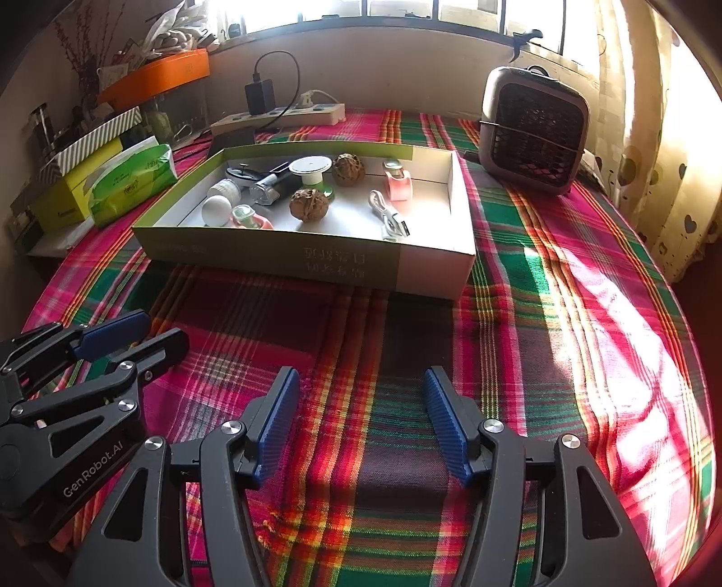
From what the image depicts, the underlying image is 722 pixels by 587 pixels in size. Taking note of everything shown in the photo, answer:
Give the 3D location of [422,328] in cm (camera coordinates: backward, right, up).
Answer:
(-14.3, 3.3, -1.3)

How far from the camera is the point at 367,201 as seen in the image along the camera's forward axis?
0.217 metres

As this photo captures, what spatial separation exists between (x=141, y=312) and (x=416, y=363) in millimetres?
165

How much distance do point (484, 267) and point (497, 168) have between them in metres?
0.156

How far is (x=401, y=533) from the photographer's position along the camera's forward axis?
8.1 centimetres

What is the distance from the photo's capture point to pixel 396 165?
21.5cm

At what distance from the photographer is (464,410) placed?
8.4cm

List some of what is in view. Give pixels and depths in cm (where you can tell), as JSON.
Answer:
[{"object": "white bulb", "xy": [215, 210], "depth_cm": 19.0}, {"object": "green tissue pack", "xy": [131, 185]}, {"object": "black charger", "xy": [260, 97], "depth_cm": 36.9}, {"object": "white cable", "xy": [391, 217]}, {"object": "small grey heater", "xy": [533, 131], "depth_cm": 19.7}]

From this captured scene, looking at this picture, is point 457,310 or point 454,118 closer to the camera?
point 457,310

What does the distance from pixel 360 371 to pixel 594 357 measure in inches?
5.72

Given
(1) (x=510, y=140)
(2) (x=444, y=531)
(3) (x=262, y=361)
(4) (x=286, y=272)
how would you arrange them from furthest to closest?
(1) (x=510, y=140) > (4) (x=286, y=272) > (3) (x=262, y=361) > (2) (x=444, y=531)

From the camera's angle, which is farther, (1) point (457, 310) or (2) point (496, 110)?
(2) point (496, 110)

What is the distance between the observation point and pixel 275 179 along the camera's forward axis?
0.209 metres

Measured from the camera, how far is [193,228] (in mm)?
146

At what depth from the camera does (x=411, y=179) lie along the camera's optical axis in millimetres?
240

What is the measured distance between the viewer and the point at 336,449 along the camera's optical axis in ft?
0.346

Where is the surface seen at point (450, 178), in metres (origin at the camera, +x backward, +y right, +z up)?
(-0.224, 0.082, 0.112)

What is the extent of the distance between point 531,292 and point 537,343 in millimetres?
40
